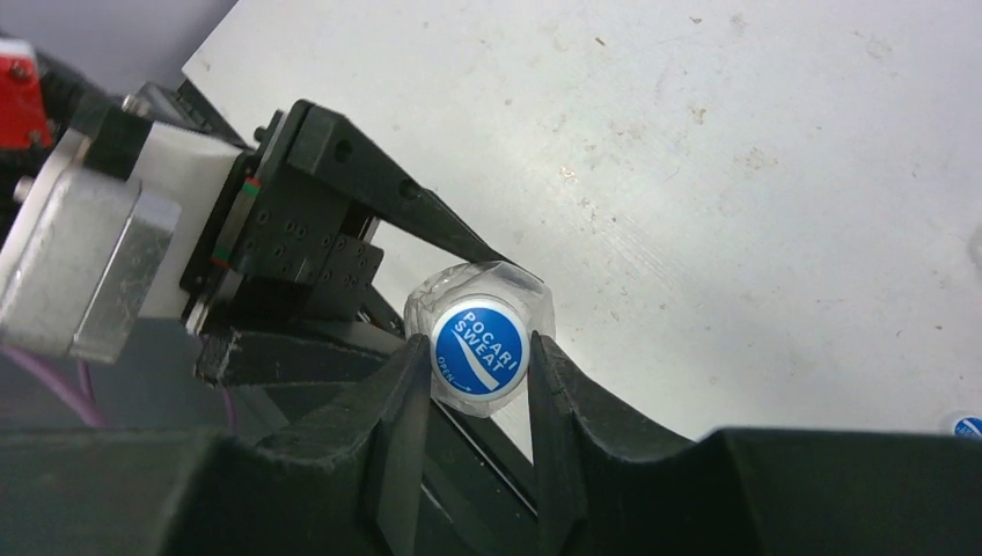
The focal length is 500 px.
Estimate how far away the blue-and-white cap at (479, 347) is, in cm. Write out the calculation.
Physical span ≈ 2.9 cm
Edges: (479, 298), (479, 400)
Span in pixels = 400 - 298 = 102 px
Depth = focal length · physical span / span in pixels = 500 · 2.9 / 102 = 14.2 cm
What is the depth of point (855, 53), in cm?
45.1
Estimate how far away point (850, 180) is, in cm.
44.2
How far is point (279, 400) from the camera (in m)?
0.55
